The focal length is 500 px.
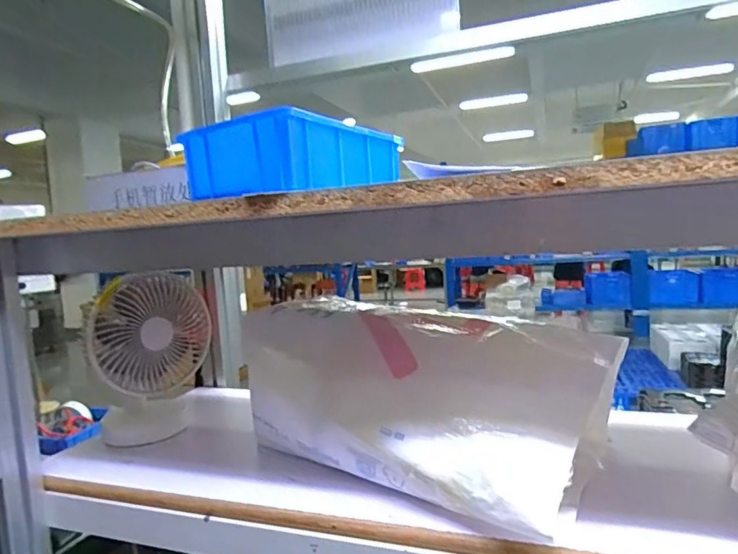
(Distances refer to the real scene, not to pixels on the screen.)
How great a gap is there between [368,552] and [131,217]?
33.1 centimetres

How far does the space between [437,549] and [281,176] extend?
12.47 inches

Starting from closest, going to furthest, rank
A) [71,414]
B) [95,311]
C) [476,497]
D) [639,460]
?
[476,497], [639,460], [95,311], [71,414]

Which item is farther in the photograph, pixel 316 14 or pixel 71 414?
pixel 71 414

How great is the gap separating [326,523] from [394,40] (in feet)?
2.217

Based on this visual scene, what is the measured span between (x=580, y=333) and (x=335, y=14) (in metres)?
0.587

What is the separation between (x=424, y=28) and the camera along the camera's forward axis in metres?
0.771

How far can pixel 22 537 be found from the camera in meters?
0.519

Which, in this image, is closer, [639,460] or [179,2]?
[639,460]

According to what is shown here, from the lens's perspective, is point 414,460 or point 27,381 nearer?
point 414,460

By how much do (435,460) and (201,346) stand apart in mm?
397

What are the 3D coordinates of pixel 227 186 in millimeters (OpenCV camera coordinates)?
(-120, -76, 425)

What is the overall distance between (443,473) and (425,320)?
165 millimetres

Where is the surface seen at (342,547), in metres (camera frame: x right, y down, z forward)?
(-0.022, 0.224, 0.415)

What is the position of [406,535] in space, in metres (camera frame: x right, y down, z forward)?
(0.030, 0.206, 0.400)

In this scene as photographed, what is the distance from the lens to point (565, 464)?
35.6cm

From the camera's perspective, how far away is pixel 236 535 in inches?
18.61

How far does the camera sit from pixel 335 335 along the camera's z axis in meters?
0.502

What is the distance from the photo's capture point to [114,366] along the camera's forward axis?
0.564m

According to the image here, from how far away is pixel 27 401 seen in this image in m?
0.512

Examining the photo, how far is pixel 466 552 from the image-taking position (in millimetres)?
383

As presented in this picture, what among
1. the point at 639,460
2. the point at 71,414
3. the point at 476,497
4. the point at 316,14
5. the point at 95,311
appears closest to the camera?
the point at 476,497

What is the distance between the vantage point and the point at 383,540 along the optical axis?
0.405 m
